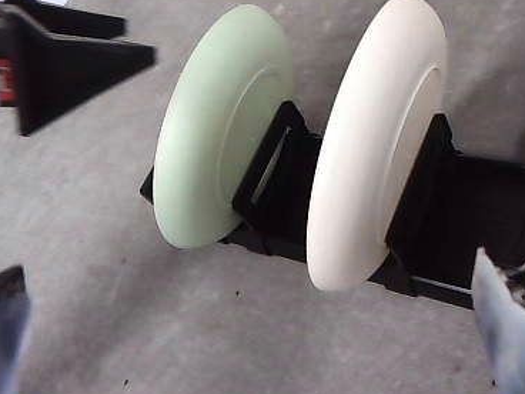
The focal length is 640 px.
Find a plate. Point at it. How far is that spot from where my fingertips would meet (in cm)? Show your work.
Where the fingertips would meet: pixel (257, 284), depth ≈ 13.4 cm
Plate: pixel (236, 80), depth ≈ 44.2 cm
Forward = object depth - fingertip depth = 44.2 - 13.4 = 30.8 cm
Right of the fingertips ≈ -1.5 cm
Down from the fingertips ≈ -8.1 cm
Total distance = √(forward² + right² + down²) = √(30.8² + (-1.5)² + (-8.1)²) = 31.9 cm
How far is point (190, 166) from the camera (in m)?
0.429
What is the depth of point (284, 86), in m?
0.517
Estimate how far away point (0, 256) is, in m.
0.735
